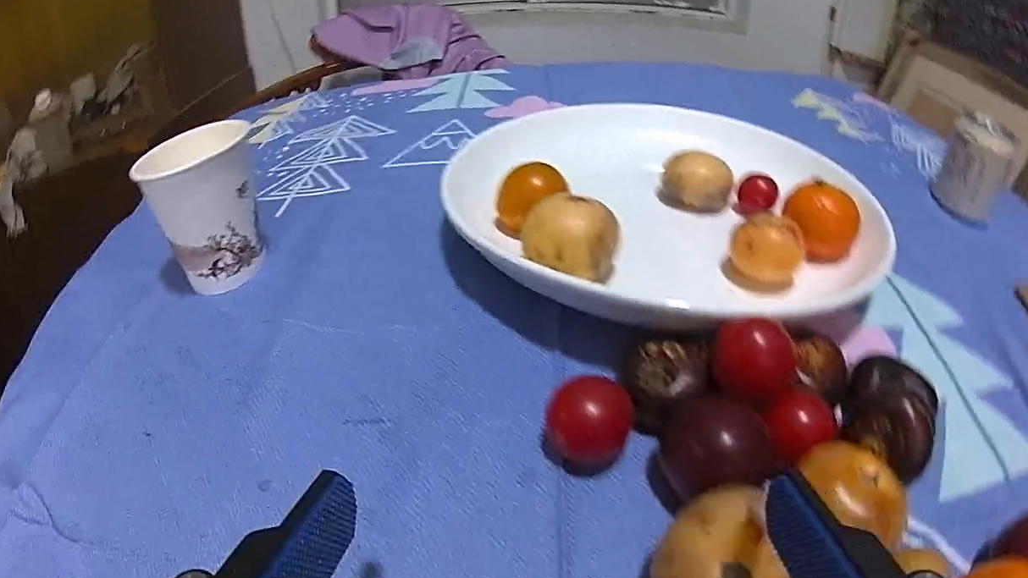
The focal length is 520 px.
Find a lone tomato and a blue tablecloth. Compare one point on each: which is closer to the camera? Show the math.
Lone tomato: at (589, 418), depth ≈ 16.8 cm
Blue tablecloth: at (314, 387), depth ≈ 20.3 cm
Compare the depths: 16.8 < 20.3
Answer: lone tomato
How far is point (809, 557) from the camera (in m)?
0.085
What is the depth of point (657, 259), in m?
0.262
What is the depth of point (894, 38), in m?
1.174
